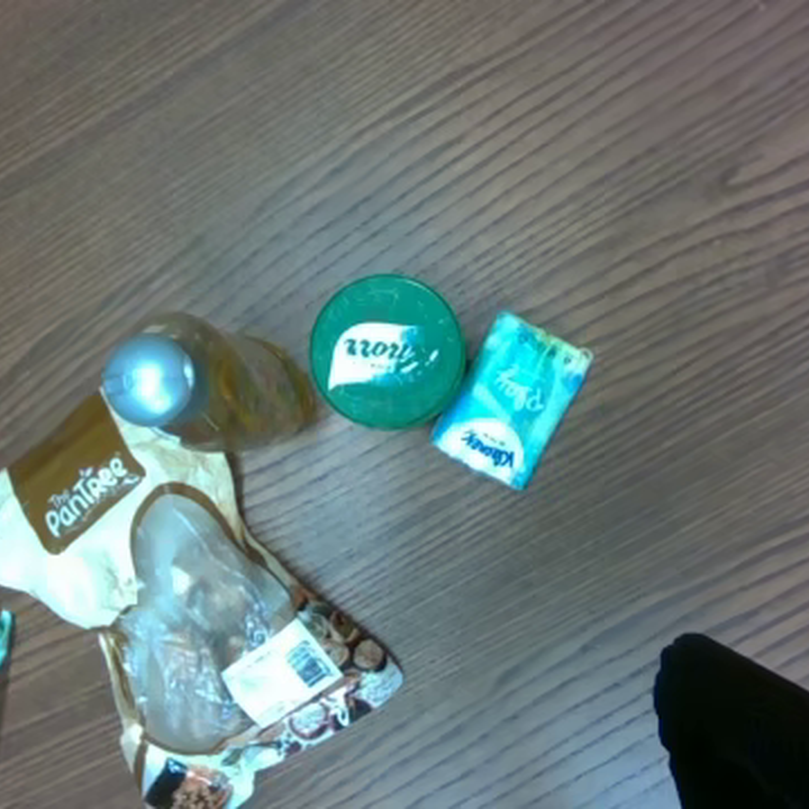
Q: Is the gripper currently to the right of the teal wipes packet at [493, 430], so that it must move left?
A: no
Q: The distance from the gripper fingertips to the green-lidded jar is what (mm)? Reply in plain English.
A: Looks like 214 millimetres.
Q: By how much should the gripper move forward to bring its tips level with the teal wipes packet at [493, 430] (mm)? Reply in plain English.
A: 243 millimetres in the pointing direction.
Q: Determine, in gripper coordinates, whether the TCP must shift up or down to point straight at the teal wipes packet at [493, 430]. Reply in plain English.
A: Go down.
